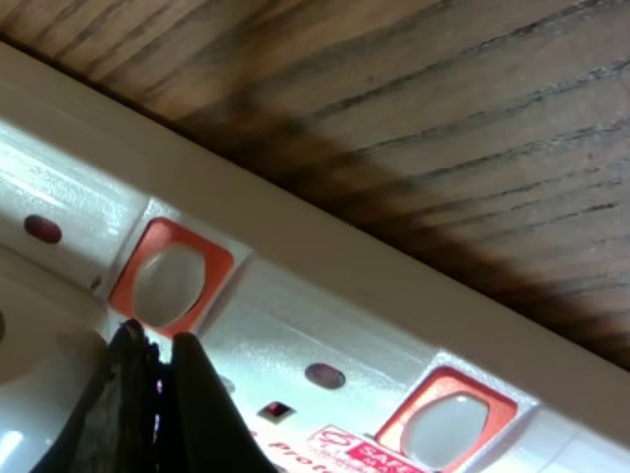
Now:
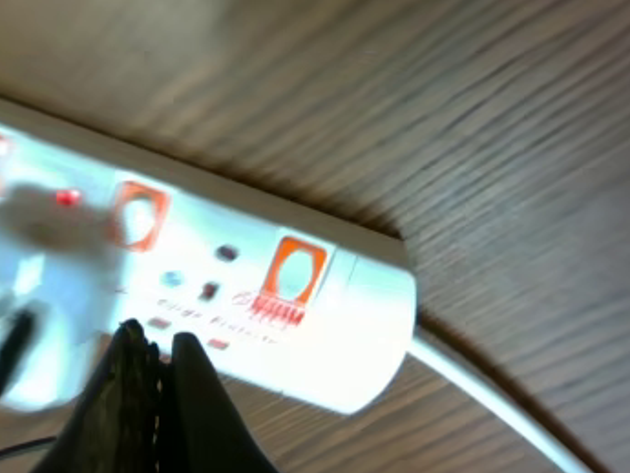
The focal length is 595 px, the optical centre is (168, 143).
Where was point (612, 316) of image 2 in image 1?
out of view
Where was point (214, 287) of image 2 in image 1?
[287, 409]
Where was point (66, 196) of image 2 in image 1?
[41, 223]
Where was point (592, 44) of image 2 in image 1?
out of view
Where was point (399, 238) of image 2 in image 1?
out of view
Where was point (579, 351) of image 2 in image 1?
out of view
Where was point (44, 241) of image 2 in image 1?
out of view
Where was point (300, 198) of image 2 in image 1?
[475, 276]
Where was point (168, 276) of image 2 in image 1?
hidden
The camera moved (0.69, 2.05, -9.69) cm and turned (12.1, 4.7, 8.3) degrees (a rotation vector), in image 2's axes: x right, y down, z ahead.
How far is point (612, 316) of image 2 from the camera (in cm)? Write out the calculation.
Same point in image 1: out of view, so can't triangulate
Depth ≈ 20.6 cm
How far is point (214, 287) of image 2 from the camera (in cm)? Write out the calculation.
Same point in image 1: (287, 409)
Lens distortion: small
With the camera's turn undone = (287, 409) rotated by (-12.1, -4.7, -8.3) degrees = (299, 552)
Parallax in y = 552 − 287 = 265 px
Pixels from centre = 552 − 143 = 409 px
Depth = (focal length × move down − pixels from centre × move ahead) ÷ parallax = (595 × 2.05 − 409 × (-9.69)) ÷ 265 = (1219.75 − (-3963.21)) ÷ 265 = 5182.96 ÷ 265 = 19.6 cm
